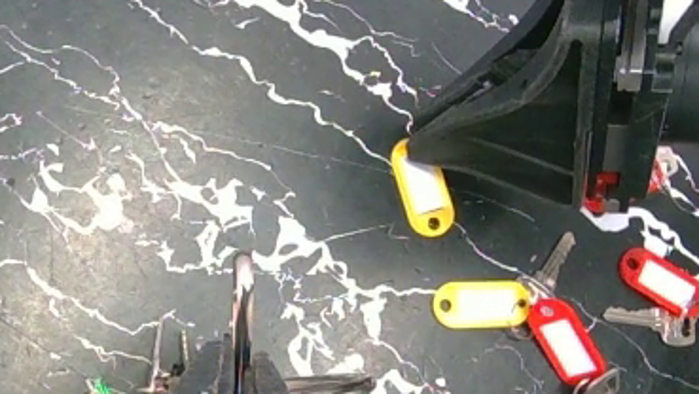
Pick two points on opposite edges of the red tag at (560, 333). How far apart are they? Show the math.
True span ≈ 4.3 cm
Edge pixels: (541, 302), (589, 380)
Span in pixels = √((589 − 541)² + (380 − 302)²) = 92 px
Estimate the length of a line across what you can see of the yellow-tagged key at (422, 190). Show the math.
True span ≈ 4.8 cm
Edge pixels: (404, 139), (439, 235)
Span in pixels = √((439 − 404)² + (235 − 139)²) = 102 px
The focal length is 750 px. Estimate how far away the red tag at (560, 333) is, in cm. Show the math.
Depth = focal length × true span / span in pixels = 750 × 4.3 / 92 = 35.1 cm
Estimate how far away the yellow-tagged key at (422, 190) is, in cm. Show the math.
Depth = focal length × true span / span in pixels = 750 × 4.8 / 102 = 35.3 cm
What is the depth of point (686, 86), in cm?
24.8
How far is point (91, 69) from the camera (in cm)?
33.0
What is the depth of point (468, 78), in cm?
32.0
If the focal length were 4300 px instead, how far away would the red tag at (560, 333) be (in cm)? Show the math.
Depth = focal length × true span / span in pixels = 4300 × 4.3 / 92 = 201.0 cm
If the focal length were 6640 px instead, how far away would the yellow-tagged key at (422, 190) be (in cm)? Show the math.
Depth = focal length × true span / span in pixels = 6640 × 4.8 / 102 = 312.5 cm
